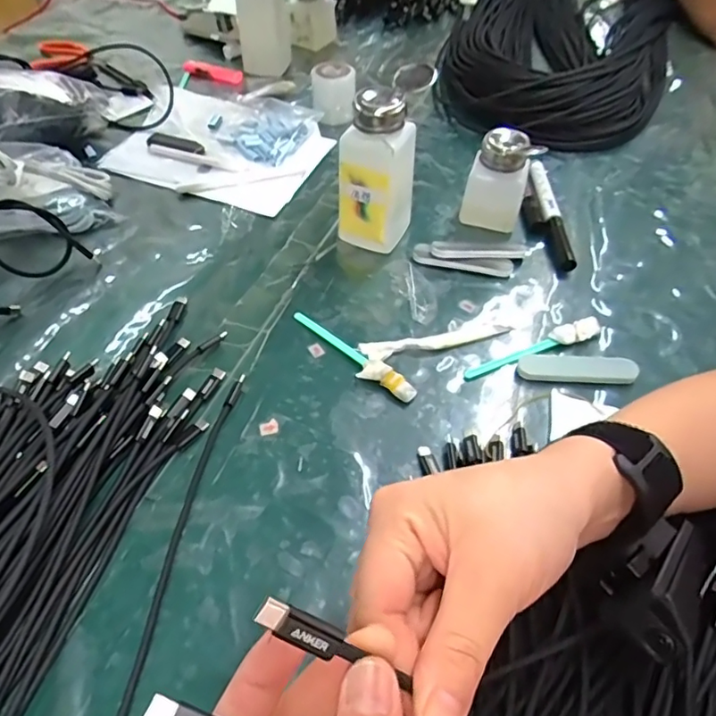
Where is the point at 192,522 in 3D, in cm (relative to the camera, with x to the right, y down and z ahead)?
(-10.1, 10.0, 32.2)

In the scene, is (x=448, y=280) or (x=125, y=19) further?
(x=125, y=19)

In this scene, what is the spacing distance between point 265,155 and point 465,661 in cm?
52.7

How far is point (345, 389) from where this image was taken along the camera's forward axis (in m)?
0.386

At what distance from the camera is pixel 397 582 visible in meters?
0.178

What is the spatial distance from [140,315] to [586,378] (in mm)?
349

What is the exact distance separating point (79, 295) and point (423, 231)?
0.311 m

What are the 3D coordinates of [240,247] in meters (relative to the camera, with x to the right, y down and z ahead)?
(-0.107, -0.101, 0.485)

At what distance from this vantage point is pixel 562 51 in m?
0.755

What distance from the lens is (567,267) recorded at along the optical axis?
0.459 meters

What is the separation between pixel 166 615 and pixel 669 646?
24.4 centimetres

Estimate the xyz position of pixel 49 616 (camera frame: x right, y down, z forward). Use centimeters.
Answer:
(-16.5, 13.8, 28.4)

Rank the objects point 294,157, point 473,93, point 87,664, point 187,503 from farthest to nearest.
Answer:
point 473,93 > point 294,157 > point 187,503 > point 87,664

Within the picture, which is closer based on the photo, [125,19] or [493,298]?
[493,298]

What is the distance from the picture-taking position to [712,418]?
278 mm

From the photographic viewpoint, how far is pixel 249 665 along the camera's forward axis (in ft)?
0.515

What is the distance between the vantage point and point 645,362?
400 millimetres

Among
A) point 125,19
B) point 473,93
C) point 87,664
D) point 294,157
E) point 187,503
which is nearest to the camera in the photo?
point 87,664

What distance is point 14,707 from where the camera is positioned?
0.259 metres

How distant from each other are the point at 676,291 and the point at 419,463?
28.5 cm

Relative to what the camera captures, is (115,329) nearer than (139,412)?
No

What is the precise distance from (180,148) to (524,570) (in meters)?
0.555

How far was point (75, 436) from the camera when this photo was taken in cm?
33.2
